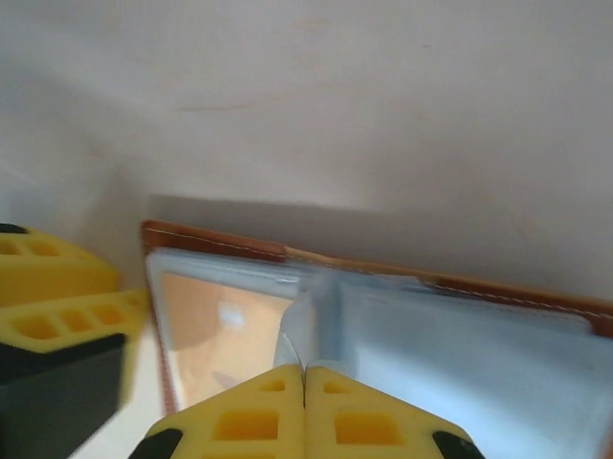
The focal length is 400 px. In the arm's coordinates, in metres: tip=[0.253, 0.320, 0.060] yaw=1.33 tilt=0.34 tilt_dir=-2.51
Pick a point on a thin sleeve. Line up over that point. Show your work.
Thin sleeve: pixel (465, 345)
Spot straight below the gripper: (333, 325)
Offset right in the image ≈ 0.039 m
Offset up in the image ≈ -0.001 m
Image right, in the arm's axes = (cos(yaw), sin(yaw)) = (cos(1.33), sin(1.33)) = (0.238, 0.971)
Image up, in the arm's axes = (-sin(yaw), cos(yaw)) = (-0.971, 0.238)
Move = offset right · image right + offset up · image up = 0.039 · (0.238, 0.971) + (-0.001) · (-0.971, 0.238) = (0.010, 0.038) m
Target = tip + move = (0.253, 0.320) + (0.010, 0.038) = (0.263, 0.358) m
Distance to move = √(0.010² + 0.038²) = 0.039 m
Lined up before moving (within 0.02 m)? 0.039 ≥ 0.02, so no
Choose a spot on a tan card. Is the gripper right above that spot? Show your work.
Tan card: pixel (217, 319)
Spot straight below the gripper: (333, 325)
Offset right in the image ≈ -0.041 m
Offset up in the image ≈ -0.005 m
Image right, in the arm's axes = (cos(yaw), sin(yaw)) = (cos(1.33), sin(1.33)) = (0.238, 0.971)
Image up, in the arm's axes = (-sin(yaw), cos(yaw)) = (-0.971, 0.238)
Move = offset right · image right + offset up · image up = -0.041 · (0.238, 0.971) + (-0.005) · (-0.971, 0.238) = (-0.005, -0.041) m
Target = tip + move = (0.253, 0.320) + (-0.005, -0.041) = (0.248, 0.279) m
Distance to move = √((-0.005)² + (-0.041)²) = 0.041 m
Lined up (within 0.02 m)? 0.041 ≥ 0.02, so no
